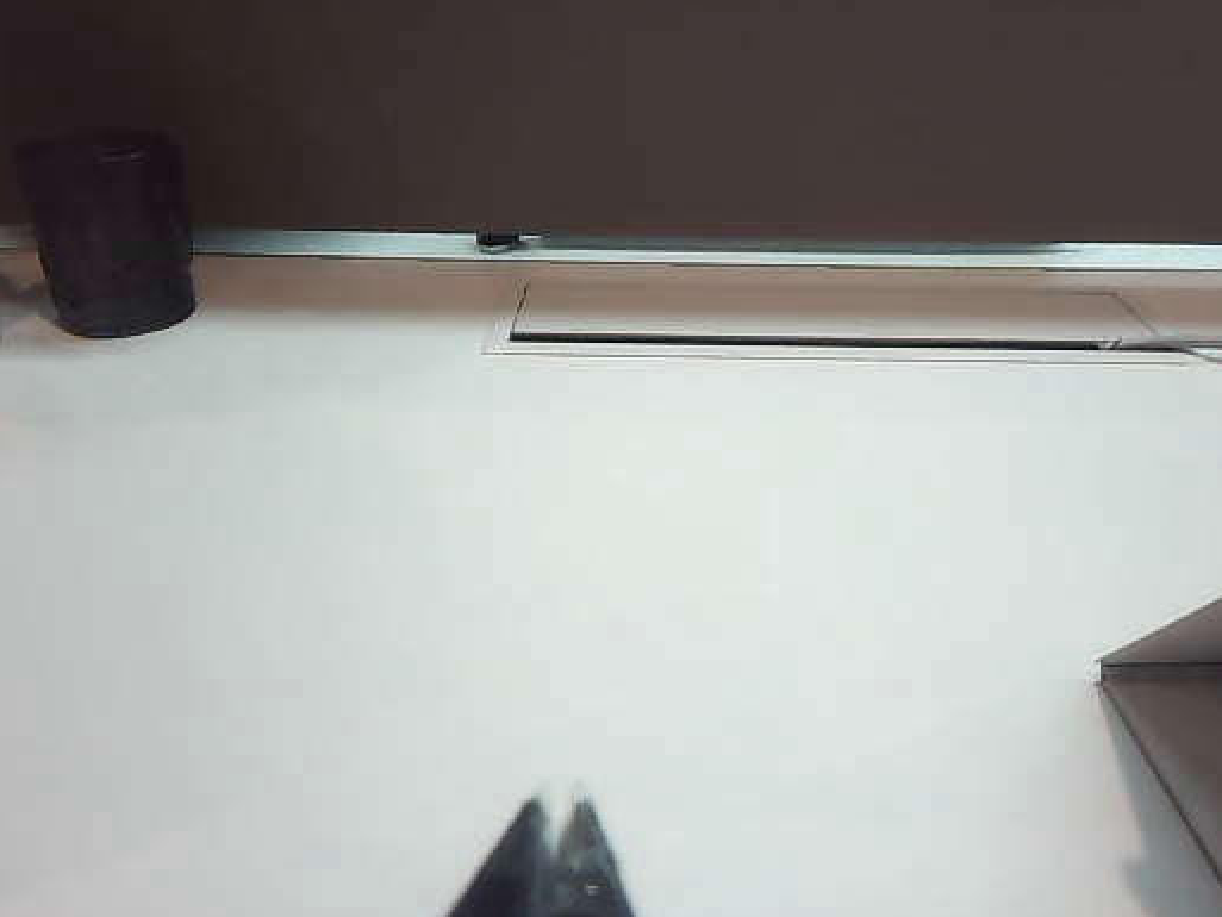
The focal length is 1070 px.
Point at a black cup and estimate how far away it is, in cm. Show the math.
Location: (113, 236)
Edge pixels: (97, 134), (120, 338)
Apparent size = √((120 − 97)² + (338 − 134)²) = 205 px
Physical size ≈ 11.2 cm
Depth = focal length × physical size ÷ apparent size = 1070 × 11.2 ÷ 205 = 58.5 cm
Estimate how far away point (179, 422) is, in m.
0.513
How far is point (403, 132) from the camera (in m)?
0.687
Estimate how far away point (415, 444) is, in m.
0.498
